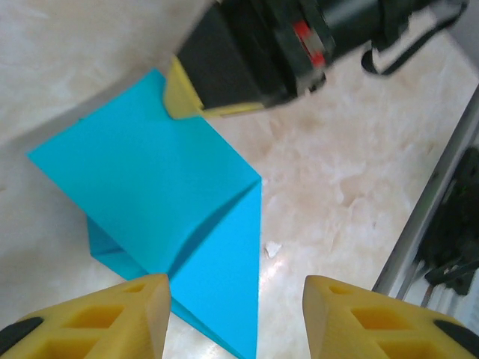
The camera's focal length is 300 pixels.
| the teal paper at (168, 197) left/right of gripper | left |
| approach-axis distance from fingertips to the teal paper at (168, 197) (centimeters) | 9 |
